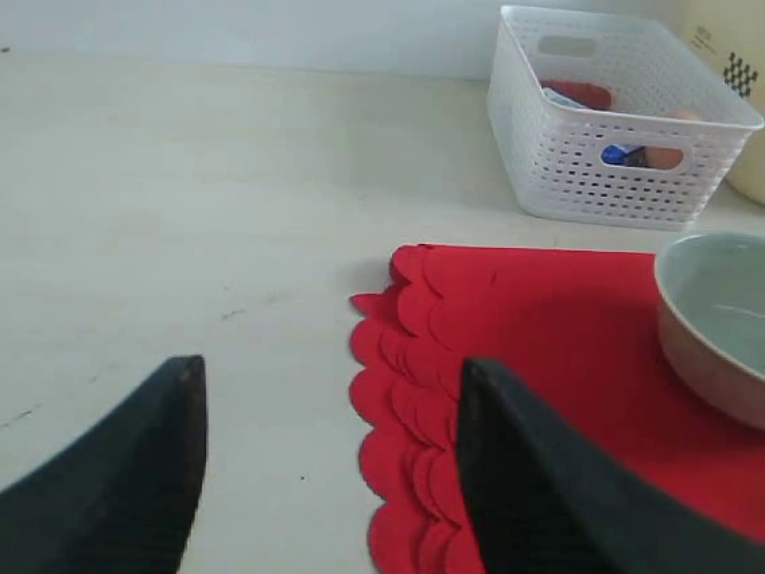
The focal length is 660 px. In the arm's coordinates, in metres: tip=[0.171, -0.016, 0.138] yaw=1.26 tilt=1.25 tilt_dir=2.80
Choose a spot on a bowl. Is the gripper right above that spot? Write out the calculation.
Bowl: pixel (709, 276)
Where the gripper would land: below the image
Offset right in the image ≈ 0.228 m
Offset up in the image ≈ 0.208 m
Image right, in the arm's axes = (cos(yaw), sin(yaw)) = (cos(1.26), sin(1.26)) = (0.306, 0.952)
Image up, in the arm's axes = (-sin(yaw), cos(yaw)) = (-0.952, 0.306)
Move = offset right · image right + offset up · image up = 0.228 · (0.306, 0.952) + 0.208 · (-0.952, 0.306) = (-0.128, 0.281) m
New position = tip + move = (0.171, -0.016) + (-0.128, 0.281) = (0.043, 0.265) m
Distance to move = √((-0.128)² + 0.281²) = 0.309 m
Lined up (within 0.02 m)? 0.309 ≥ 0.02, so no
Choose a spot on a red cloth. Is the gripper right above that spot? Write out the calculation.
Red cloth: pixel (566, 317)
Where the gripper would land: below the image
Offset right in the image ≈ 0.151 m
Offset up in the image ≈ 0.198 m
Image right, in the arm's axes = (cos(yaw), sin(yaw)) = (cos(1.26), sin(1.26)) = (0.306, 0.952)
Image up, in the arm's axes = (-sin(yaw), cos(yaw)) = (-0.952, 0.306)
Move = offset right · image right + offset up · image up = 0.151 · (0.306, 0.952) + 0.198 · (-0.952, 0.306) = (-0.142, 0.204) m
New position = tip + move = (0.171, -0.016) + (-0.142, 0.204) = (0.029, 0.188) m
Distance to move = √((-0.142)² + 0.204²) = 0.249 m
Lined up (within 0.02 m)? 0.249 ≥ 0.02, so no
